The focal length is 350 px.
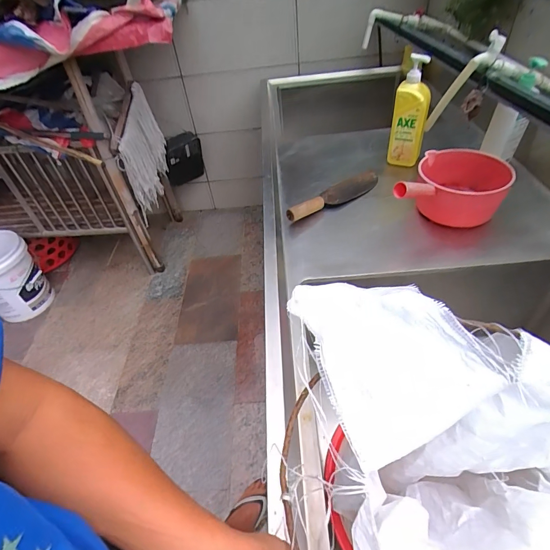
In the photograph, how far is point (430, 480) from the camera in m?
0.524

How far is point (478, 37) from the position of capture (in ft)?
3.965

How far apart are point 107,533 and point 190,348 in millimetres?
1296

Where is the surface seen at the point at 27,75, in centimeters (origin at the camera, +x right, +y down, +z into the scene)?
(-73.1, -59.0, 104.8)

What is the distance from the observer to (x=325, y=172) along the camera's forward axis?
111.5 cm

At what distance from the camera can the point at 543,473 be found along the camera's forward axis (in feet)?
1.460

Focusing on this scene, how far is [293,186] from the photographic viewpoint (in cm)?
108.9

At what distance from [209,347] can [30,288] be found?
36.94 inches

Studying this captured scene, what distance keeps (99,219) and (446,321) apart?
170.4 centimetres

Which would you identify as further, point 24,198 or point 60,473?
point 24,198

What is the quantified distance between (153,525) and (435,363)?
349 mm

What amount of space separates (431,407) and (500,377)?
0.284ft

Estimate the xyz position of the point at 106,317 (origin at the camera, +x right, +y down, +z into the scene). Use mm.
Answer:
(-834, 211, 1759)

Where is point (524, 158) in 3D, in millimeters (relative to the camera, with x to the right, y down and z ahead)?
(727, -339, 1033)

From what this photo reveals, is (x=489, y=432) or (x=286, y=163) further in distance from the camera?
(x=286, y=163)

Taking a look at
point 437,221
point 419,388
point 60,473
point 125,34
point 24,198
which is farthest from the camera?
point 24,198

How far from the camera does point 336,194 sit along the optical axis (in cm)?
97.9

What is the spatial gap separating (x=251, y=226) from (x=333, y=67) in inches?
39.17

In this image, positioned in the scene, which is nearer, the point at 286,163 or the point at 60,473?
the point at 60,473

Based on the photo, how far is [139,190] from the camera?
1.576 metres

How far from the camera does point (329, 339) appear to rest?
1.484 feet

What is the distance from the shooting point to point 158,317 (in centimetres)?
175.2

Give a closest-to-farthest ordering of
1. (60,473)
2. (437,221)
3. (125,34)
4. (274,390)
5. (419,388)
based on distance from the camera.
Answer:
(60,473), (419,388), (274,390), (437,221), (125,34)
